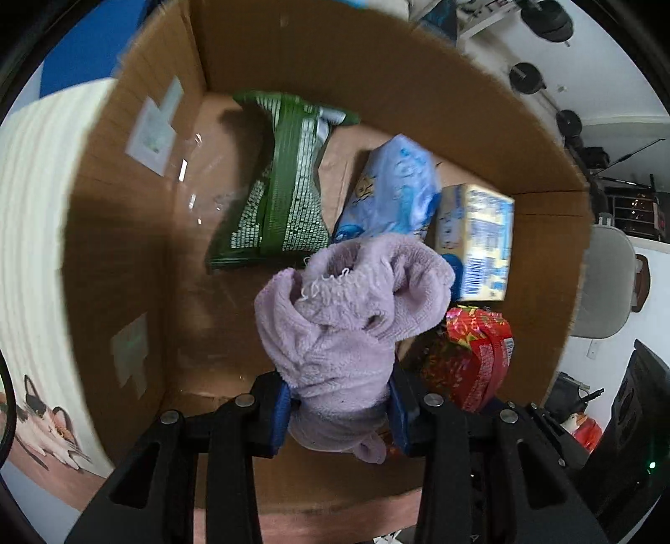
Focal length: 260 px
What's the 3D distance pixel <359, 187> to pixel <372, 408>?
Around 5.2 inches
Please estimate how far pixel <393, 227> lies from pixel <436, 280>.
Around 3.0 inches
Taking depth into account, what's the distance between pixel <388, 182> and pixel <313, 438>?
Around 5.7 inches
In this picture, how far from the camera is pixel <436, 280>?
Around 3.2 inches
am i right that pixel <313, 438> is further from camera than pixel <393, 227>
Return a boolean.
False
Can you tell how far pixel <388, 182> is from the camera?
Around 5.8 inches
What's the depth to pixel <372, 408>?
Around 3.4 inches
